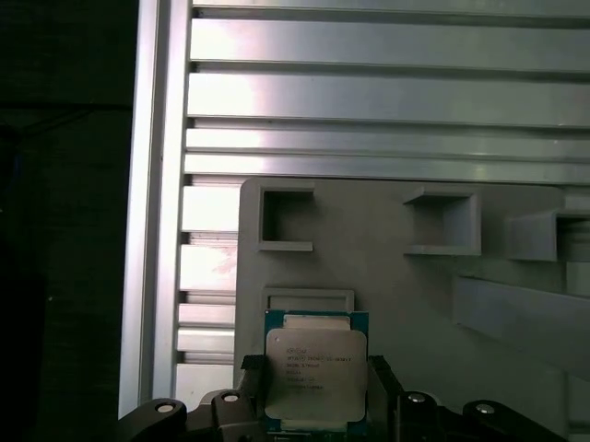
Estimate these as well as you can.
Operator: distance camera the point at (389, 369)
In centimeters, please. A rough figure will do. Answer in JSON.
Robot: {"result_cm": 14}
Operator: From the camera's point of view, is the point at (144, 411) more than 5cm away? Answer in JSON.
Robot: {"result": true}
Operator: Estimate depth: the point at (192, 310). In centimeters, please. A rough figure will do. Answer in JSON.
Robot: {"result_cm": 25}
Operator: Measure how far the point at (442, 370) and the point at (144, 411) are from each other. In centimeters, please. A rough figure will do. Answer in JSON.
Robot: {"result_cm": 20}
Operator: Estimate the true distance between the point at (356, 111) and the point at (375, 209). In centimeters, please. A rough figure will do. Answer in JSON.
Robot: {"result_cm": 7}
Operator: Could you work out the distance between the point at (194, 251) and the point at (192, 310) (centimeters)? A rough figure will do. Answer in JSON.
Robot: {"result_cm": 4}
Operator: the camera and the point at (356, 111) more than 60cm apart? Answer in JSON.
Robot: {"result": false}
